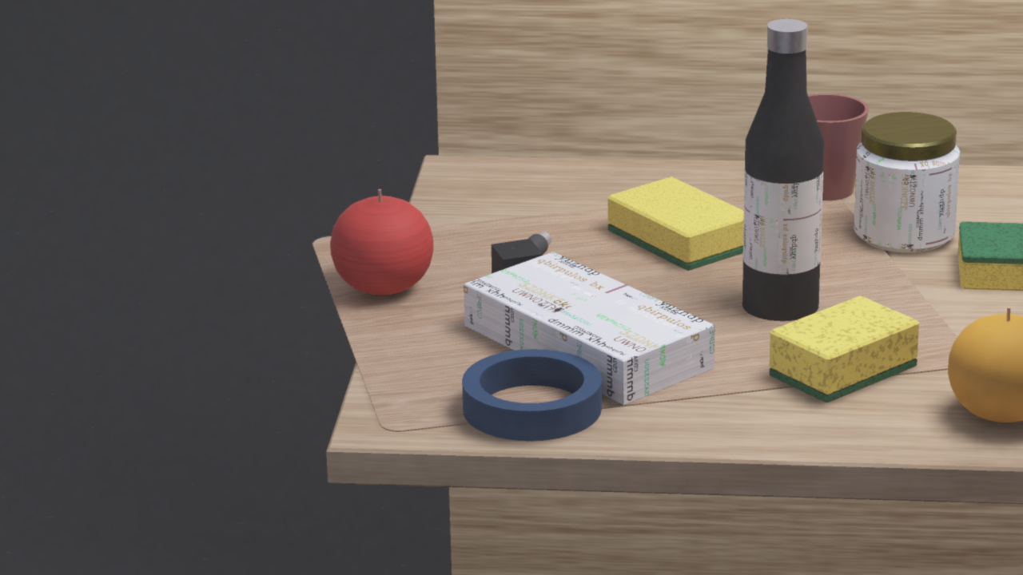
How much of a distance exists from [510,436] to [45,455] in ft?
5.90

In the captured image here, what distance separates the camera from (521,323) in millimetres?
2073

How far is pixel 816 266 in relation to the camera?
6.975 ft

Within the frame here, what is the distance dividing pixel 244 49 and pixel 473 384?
319.2 centimetres

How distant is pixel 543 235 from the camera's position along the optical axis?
2.25m

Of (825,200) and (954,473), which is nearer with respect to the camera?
(954,473)

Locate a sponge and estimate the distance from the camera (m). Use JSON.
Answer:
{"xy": [843, 348], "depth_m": 1.998}

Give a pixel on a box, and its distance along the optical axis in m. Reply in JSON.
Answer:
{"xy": [591, 324], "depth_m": 2.045}

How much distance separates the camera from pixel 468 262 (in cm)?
224.4

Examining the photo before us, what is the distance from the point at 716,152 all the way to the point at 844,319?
0.61 meters

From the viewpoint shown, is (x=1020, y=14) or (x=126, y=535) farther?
(x=126, y=535)

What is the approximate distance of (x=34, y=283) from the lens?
415.3cm

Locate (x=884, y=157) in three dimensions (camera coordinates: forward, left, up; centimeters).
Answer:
(221.9, -30.1, 10.5)

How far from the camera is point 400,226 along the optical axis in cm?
214.9

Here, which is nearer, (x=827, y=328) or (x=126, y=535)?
(x=827, y=328)

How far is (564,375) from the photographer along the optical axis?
2023 millimetres

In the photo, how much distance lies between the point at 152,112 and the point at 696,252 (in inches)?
107.07

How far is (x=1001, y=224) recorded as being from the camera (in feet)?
7.29

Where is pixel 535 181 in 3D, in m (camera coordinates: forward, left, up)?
(2.403, -0.021, 0.092)
